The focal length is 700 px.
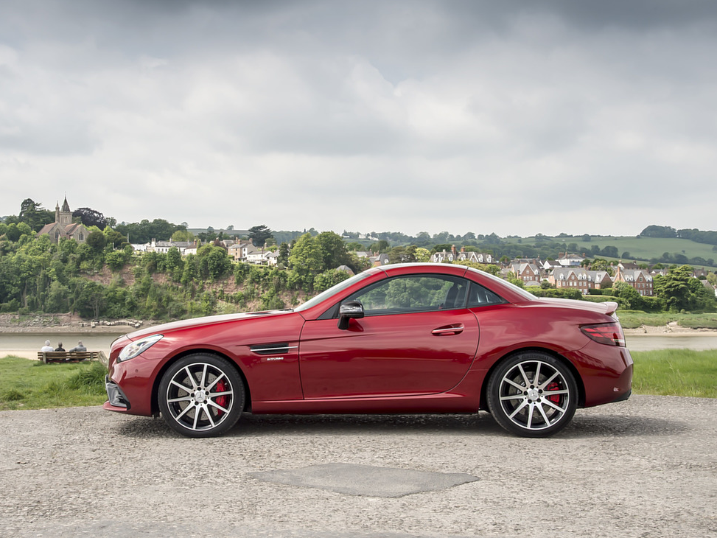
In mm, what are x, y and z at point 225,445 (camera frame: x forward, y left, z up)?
(5517, 1060, -1404)

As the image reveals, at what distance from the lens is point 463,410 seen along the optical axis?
19.5 feet

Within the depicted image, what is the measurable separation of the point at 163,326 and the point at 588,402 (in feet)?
12.2

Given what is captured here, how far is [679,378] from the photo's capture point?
38.0 ft

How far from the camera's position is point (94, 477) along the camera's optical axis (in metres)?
4.55

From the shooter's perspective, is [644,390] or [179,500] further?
[644,390]

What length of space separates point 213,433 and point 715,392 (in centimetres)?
671

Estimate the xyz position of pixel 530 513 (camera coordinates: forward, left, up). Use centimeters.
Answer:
(374, -92, -131)

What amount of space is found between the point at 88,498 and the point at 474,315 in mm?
3376

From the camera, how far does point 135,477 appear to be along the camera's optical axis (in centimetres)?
455

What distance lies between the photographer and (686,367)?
14.8 m

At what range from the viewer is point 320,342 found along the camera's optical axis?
5877 millimetres

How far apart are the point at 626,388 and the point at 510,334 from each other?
44.3 inches

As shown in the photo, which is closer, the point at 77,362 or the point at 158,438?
the point at 158,438

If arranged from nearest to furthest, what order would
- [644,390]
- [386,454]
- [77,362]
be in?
[386,454], [644,390], [77,362]

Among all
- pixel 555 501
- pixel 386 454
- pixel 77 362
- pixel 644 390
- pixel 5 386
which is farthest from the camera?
pixel 77 362

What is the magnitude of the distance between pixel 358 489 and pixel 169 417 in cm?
227

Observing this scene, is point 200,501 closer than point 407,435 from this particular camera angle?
Yes

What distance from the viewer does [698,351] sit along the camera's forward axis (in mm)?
25744

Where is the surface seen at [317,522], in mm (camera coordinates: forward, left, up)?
(3584, 209, -1311)

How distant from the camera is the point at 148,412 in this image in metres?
5.94

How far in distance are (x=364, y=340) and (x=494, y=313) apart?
1152 mm

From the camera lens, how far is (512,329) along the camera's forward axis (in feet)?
19.4
